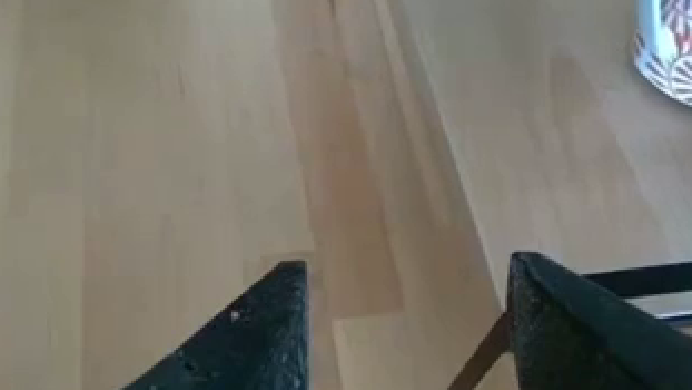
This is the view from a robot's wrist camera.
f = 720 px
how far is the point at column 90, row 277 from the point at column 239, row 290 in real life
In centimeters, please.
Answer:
Roughly 8.7 centimeters.
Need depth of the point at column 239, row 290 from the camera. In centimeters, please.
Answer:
Roughly 42.9 centimeters.
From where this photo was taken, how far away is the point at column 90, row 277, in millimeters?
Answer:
Roughly 422 millimeters.
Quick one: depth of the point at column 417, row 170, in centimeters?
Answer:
Roughly 49.5 centimeters.
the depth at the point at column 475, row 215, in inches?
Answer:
Roughly 11.8 inches.
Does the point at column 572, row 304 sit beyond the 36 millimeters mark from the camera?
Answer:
Yes.
